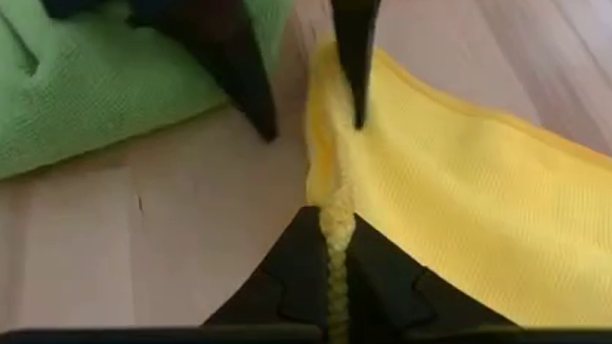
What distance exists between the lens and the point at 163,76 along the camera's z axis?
0.207 meters

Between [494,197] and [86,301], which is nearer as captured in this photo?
[86,301]

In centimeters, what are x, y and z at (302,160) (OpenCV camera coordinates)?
(-0.2, -0.6, 22.2)

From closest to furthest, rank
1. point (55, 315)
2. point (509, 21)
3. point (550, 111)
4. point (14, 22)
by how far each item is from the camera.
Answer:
1. point (55, 315)
2. point (14, 22)
3. point (550, 111)
4. point (509, 21)

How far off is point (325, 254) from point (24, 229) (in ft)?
0.544

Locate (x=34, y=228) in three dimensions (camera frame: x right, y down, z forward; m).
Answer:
(-0.113, 0.023, 0.196)

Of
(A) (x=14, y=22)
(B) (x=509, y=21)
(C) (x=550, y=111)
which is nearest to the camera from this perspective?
(A) (x=14, y=22)

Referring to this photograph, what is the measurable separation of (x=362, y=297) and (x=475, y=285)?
0.137 metres

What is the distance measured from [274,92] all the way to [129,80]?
71mm

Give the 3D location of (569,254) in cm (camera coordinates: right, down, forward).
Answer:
(11.0, 3.4, 20.5)

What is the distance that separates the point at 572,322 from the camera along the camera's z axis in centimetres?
19.3

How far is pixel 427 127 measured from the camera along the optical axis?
9.20 inches

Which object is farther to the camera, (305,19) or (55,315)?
(305,19)

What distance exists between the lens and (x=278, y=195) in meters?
0.213

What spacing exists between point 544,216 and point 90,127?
20.2cm

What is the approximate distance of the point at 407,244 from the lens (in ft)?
0.665

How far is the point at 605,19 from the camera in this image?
285 mm

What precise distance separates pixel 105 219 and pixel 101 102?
0.049 m

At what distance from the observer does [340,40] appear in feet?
0.637

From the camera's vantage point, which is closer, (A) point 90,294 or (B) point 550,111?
(A) point 90,294

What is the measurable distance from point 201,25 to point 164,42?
0.029m

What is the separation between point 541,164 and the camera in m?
0.229

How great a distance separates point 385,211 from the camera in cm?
20.8
